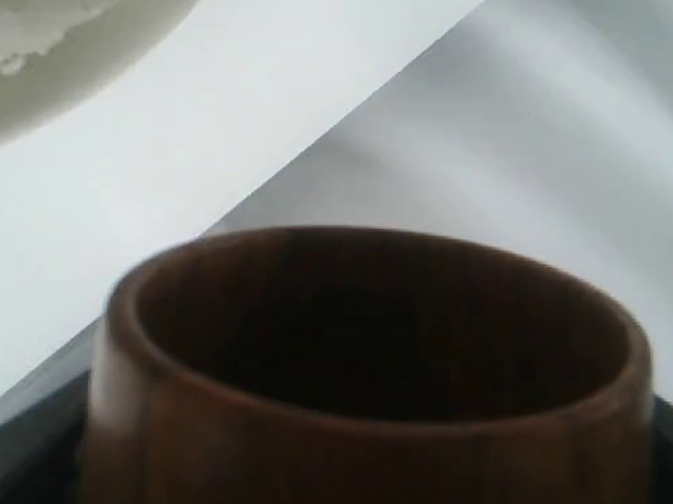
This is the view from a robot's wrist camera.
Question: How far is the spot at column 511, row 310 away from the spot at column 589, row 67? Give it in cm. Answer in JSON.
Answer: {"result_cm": 56.0}

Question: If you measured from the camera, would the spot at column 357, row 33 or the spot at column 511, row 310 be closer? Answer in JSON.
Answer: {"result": "spot at column 511, row 310"}

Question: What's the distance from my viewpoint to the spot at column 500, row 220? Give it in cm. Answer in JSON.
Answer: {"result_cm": 58.6}

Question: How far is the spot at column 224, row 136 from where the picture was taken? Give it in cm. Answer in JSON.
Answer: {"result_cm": 36.1}

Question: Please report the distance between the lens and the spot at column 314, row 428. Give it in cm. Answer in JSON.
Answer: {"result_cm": 6.2}

